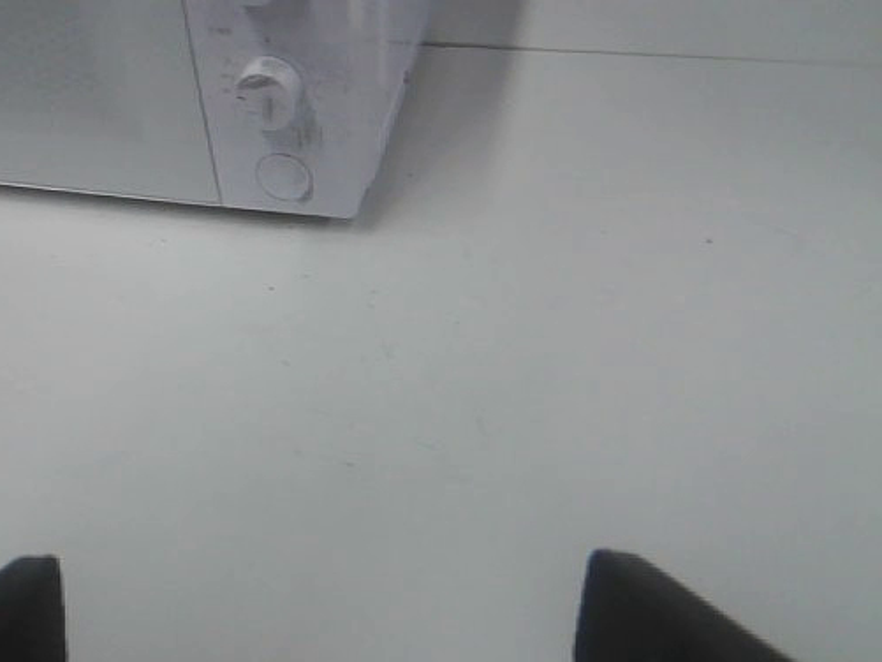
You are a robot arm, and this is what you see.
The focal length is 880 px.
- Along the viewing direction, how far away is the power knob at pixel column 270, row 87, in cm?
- Approx. 48.4 cm.
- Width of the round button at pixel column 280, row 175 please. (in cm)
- Approx. 3.4 cm.
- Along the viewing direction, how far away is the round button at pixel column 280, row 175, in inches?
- Approx. 21.6 in.
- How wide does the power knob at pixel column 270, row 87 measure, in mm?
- Approx. 38 mm.
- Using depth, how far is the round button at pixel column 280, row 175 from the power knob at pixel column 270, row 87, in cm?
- Approx. 7.3 cm.
